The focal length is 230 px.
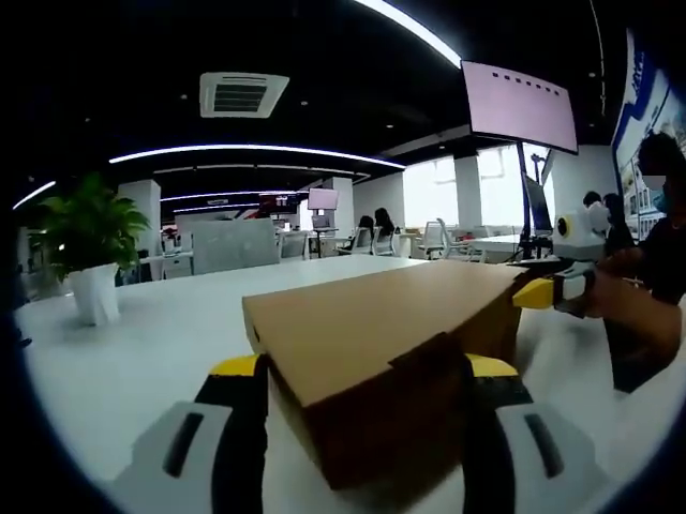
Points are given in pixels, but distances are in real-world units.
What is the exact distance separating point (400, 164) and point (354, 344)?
19.499 feet

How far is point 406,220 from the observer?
575.7cm

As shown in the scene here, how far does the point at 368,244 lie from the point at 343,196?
3163 millimetres

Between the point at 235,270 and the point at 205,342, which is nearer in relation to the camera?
the point at 205,342

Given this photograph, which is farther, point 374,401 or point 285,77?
point 285,77

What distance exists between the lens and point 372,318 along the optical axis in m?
0.13

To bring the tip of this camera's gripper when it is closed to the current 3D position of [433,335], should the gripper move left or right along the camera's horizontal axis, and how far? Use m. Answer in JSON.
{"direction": "right", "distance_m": 0.040}

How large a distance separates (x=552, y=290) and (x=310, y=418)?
22.8 cm

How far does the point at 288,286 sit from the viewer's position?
23.86 inches

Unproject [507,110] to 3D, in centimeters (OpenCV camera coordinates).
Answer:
(60.3, -60.9, 62.3)

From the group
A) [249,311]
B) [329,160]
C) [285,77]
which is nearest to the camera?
[249,311]

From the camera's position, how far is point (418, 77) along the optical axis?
2.14 m

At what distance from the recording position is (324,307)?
148 mm

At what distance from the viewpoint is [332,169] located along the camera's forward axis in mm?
5460

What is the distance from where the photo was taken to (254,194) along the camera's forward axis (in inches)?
217.24

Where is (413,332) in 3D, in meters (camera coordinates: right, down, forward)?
(0.027, 0.037, 0.110)

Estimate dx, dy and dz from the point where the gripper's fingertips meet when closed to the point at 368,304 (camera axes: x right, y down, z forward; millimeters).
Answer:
(8, -20, 27)

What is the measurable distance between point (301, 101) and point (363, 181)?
4065 mm

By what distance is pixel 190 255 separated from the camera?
2306mm

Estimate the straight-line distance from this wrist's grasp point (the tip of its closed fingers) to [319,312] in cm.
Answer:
3.3

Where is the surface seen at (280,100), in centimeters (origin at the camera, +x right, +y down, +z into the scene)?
(-106.7, -213.5, 233.0)

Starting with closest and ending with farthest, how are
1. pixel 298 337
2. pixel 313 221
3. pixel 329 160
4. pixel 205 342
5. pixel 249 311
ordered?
pixel 298 337, pixel 249 311, pixel 205 342, pixel 313 221, pixel 329 160

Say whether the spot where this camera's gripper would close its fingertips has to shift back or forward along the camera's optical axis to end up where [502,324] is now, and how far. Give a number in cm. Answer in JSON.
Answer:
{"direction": "forward", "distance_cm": 4.4}

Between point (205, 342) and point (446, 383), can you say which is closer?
point (446, 383)

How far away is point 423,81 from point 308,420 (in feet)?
11.09

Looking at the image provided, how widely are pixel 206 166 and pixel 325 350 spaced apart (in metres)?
5.41

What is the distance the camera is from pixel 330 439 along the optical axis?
6.7cm
